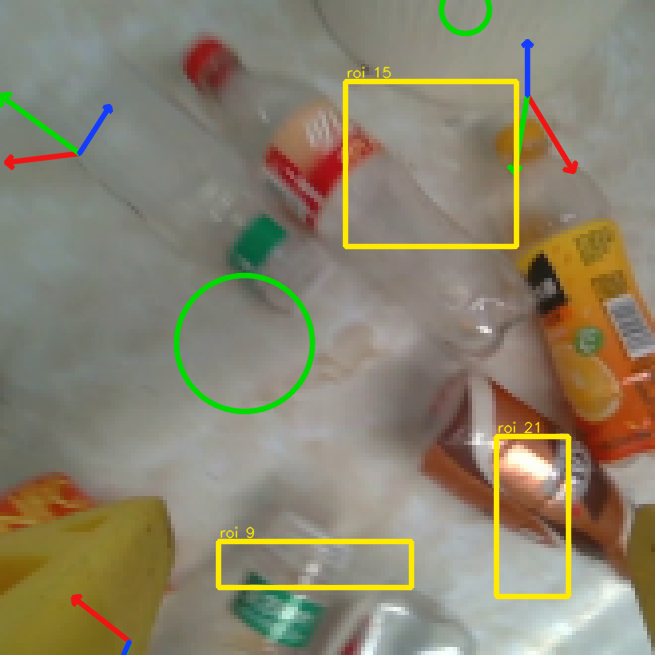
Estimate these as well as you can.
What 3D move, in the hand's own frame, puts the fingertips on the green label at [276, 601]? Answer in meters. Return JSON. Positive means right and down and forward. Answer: {"right_m": -0.053, "down_m": 0.132, "forward_m": 0.085}
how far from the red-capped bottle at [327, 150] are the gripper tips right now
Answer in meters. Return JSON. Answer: {"answer_m": 0.227}
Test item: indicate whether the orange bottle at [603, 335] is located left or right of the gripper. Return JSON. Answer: {"answer": "right"}
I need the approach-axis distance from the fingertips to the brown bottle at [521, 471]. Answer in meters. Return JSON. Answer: {"answer_m": 0.126}
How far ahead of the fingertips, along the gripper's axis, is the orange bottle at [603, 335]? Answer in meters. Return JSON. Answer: {"answer_m": 0.178}
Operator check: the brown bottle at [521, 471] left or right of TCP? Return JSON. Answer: {"answer": "right"}
